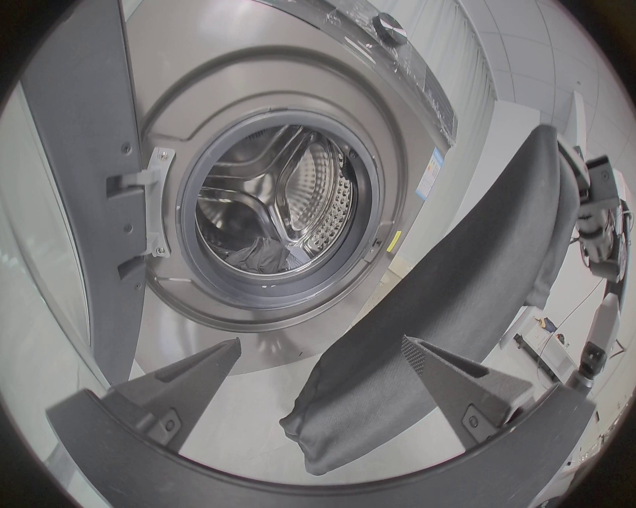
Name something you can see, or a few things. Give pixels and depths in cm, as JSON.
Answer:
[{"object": "drum", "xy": [272, 198], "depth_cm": 48.6}]

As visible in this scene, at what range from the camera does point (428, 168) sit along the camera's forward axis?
0.31 m

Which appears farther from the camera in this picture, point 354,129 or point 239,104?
point 354,129

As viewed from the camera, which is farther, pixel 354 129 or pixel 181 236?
pixel 354 129

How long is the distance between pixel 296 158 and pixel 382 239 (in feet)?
1.09

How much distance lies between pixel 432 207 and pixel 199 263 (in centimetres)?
183.1

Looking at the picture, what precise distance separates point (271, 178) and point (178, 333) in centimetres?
43.0

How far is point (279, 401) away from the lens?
384 millimetres

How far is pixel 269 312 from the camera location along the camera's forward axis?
1.026ft

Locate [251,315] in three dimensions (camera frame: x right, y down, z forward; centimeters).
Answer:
(-12.3, 11.5, 29.5)

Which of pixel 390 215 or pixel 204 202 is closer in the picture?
pixel 390 215

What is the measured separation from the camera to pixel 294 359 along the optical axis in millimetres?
486

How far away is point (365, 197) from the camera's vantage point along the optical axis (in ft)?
0.98

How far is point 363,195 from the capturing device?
0.985 ft

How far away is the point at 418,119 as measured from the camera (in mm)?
226

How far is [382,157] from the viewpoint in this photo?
9.93 inches

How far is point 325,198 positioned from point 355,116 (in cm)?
36.8

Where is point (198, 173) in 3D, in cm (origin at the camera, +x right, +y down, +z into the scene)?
(-12.6, -8.5, 14.9)
